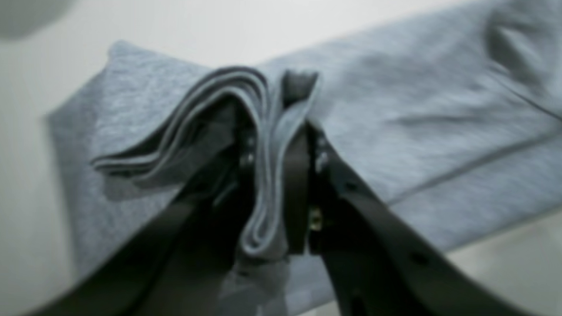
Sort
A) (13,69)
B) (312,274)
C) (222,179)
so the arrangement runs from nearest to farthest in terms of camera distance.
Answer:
1. (222,179)
2. (312,274)
3. (13,69)

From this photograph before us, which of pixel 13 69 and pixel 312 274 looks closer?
pixel 312 274

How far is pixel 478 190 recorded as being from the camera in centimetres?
19.6

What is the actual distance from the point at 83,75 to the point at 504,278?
0.296 metres

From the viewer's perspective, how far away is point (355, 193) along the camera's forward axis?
8.3cm

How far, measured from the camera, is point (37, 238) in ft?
0.618

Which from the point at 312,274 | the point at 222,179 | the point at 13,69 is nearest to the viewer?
the point at 222,179

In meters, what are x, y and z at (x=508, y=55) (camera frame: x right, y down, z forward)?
(0.151, -0.068, 0.208)

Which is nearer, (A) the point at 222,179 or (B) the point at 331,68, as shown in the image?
(A) the point at 222,179

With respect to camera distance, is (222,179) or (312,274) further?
(312,274)

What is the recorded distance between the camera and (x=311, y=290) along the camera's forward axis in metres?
0.165

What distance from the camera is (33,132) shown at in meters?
0.206

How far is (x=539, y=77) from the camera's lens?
0.203 meters

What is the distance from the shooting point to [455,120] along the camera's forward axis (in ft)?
0.665

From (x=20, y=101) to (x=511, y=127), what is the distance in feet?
1.058

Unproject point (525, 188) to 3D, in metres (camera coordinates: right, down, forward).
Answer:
(0.149, 0.018, 0.195)

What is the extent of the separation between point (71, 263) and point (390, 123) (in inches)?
8.13

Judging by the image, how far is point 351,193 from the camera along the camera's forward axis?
0.083 meters

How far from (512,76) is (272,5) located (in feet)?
0.556

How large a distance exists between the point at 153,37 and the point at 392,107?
0.174 metres

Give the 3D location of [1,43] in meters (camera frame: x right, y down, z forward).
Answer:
(-0.205, -0.084, 0.225)

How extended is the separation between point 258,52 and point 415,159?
0.125m

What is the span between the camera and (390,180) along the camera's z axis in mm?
195
